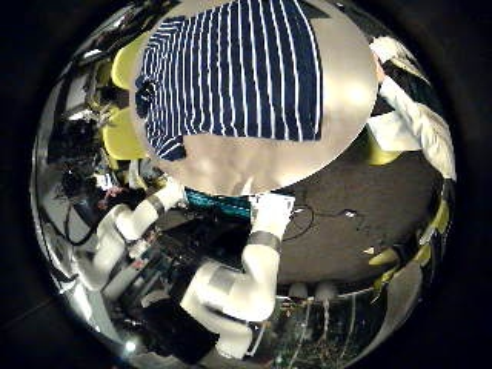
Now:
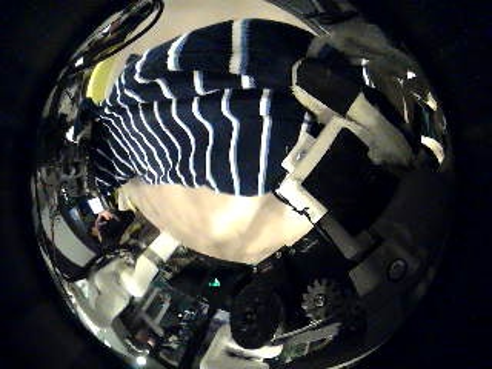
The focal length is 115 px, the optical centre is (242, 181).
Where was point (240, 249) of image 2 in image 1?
[235, 174]
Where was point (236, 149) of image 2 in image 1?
[232, 77]
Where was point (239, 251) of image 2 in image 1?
[234, 177]
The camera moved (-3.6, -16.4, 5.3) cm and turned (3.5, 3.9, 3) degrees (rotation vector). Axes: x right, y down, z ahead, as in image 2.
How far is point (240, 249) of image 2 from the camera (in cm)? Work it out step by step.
Same point in image 1: (235, 174)
Lens distortion: too large to triangulate
Depth by eye ≈ 25.8 cm
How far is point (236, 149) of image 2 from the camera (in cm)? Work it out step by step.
Same point in image 1: (232, 77)
Lens distortion: too large to triangulate
Depth by eye ≈ 14.9 cm
